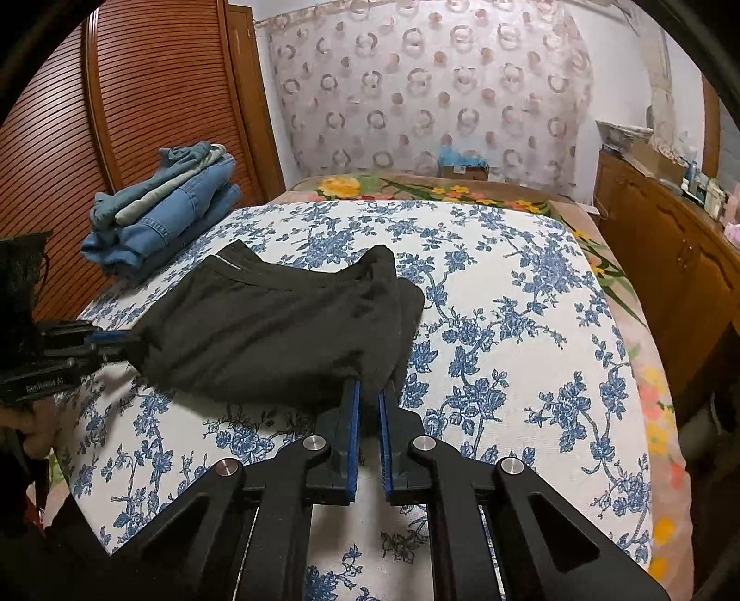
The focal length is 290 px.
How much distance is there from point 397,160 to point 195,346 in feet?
6.718

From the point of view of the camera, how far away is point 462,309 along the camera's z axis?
20.8 cm

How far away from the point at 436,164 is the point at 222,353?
2014 mm

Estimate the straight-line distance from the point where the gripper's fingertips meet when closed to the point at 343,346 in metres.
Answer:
0.031

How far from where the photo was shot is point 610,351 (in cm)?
15.4

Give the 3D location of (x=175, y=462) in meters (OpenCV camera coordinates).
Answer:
(-0.120, 0.091, 0.136)

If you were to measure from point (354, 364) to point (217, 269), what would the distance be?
17.3cm

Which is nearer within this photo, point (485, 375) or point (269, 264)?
point (485, 375)

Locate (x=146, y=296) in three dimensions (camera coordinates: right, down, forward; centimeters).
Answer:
(-28.1, -2.7, 29.1)

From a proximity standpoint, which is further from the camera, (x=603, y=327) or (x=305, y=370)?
(x=603, y=327)

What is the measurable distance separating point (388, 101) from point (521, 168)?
100.0 cm

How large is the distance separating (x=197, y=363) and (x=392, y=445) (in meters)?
0.147

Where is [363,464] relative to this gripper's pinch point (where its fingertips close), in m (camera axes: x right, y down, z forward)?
(-0.002, 0.038, 0.004)

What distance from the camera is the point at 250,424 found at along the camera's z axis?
15.6cm

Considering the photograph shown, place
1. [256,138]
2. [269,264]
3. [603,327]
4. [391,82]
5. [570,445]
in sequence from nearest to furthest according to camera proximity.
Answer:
[570,445] → [603,327] → [269,264] → [256,138] → [391,82]

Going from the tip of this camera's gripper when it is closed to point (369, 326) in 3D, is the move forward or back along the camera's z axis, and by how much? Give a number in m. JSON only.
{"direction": "forward", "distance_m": 0.027}

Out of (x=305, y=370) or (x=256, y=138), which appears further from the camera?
(x=256, y=138)

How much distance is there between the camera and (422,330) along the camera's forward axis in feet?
0.644

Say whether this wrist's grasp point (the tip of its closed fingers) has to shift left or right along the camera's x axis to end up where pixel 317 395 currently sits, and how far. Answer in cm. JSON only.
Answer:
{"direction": "left", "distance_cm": 2.7}

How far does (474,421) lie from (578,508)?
0.265ft

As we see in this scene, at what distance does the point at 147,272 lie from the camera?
0.316 m

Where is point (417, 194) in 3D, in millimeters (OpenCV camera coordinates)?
(216, -514, 1124)

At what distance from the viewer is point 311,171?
6.931ft

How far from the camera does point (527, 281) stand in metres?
0.225

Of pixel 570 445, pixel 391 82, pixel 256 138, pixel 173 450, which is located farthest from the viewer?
pixel 391 82

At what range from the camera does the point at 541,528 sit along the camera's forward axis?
4.8 centimetres

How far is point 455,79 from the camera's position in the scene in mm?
1311
